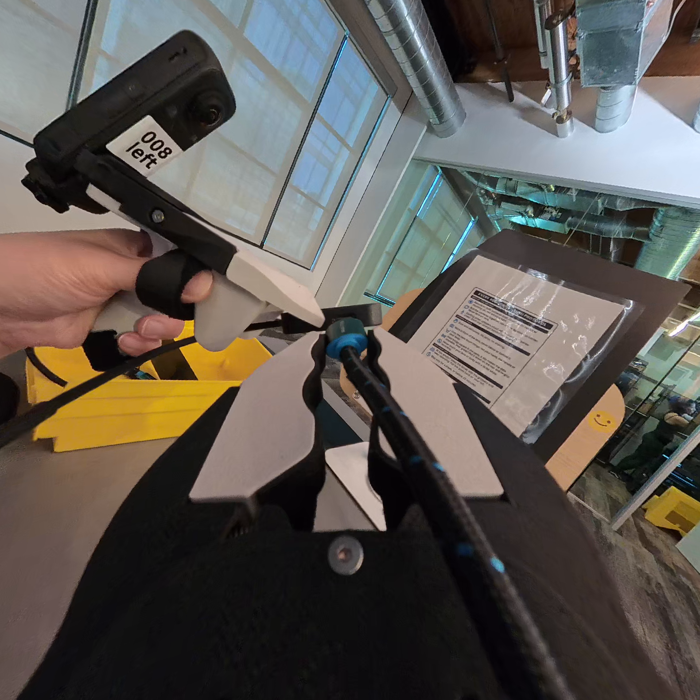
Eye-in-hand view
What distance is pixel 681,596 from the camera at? About 227.4cm.
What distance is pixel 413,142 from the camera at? About 316.5cm.
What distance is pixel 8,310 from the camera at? About 14.6cm.
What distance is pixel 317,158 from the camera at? About 304.9cm.
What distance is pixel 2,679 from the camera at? About 18.0cm.
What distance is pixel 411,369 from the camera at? About 10.2cm.
